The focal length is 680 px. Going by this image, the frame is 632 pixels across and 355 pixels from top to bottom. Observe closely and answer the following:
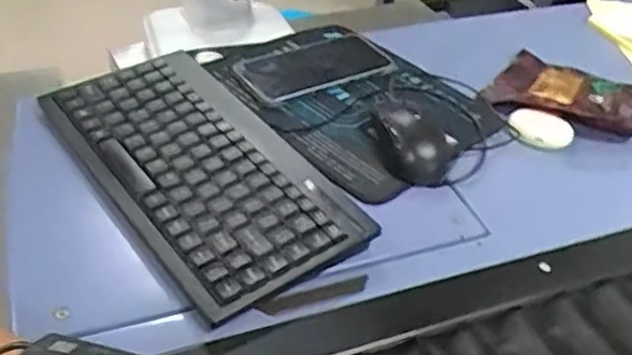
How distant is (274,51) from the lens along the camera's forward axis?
725 mm

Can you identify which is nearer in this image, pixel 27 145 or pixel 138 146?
pixel 138 146

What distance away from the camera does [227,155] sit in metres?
0.550

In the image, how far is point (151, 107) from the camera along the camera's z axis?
0.584m

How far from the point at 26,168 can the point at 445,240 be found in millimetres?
391

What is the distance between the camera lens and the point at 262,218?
497 millimetres

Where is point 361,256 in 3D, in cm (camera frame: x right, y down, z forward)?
(3.4, 5.9, 50.1)

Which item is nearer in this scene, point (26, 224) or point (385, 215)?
point (385, 215)

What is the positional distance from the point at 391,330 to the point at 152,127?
26.1 centimetres

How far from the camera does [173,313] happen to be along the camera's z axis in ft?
1.495

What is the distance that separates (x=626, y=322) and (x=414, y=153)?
0.215 meters

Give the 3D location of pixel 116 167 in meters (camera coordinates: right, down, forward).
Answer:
(-0.155, -0.008, 0.526)

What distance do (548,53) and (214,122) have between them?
51.3 centimetres

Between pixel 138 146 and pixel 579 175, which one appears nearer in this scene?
pixel 138 146

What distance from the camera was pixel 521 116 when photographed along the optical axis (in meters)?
0.709

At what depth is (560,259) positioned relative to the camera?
0.537 m

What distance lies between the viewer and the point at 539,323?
49.6cm

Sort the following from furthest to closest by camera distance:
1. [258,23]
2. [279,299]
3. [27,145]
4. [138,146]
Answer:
[258,23] > [27,145] > [138,146] > [279,299]

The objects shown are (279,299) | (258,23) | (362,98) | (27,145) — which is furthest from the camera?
(258,23)

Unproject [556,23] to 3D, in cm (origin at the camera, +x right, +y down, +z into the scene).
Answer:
(30.8, -19.8, 86.8)

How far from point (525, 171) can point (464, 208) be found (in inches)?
3.73

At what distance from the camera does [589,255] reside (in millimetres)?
546

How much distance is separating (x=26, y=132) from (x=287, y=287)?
0.972 ft
